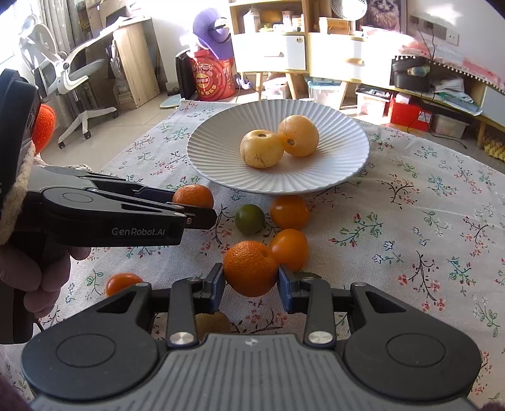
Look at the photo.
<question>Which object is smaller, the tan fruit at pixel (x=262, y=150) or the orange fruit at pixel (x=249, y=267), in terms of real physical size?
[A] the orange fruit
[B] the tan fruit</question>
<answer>A</answer>
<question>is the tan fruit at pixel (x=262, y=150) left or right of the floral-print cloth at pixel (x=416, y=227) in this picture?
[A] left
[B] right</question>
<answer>A</answer>
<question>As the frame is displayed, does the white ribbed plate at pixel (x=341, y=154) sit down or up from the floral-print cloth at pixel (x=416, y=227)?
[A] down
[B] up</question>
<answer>B</answer>
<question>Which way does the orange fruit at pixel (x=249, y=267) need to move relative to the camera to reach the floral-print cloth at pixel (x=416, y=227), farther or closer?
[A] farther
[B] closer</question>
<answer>A</answer>
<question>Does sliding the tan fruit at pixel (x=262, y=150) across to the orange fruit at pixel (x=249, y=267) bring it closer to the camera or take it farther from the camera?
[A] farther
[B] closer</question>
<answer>B</answer>
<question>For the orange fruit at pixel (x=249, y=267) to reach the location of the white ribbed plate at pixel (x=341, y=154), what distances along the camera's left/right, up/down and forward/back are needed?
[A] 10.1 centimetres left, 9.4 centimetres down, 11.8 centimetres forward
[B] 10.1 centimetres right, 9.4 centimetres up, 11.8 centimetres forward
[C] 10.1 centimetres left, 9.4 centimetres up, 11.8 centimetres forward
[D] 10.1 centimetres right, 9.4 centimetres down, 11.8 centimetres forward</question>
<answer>B</answer>
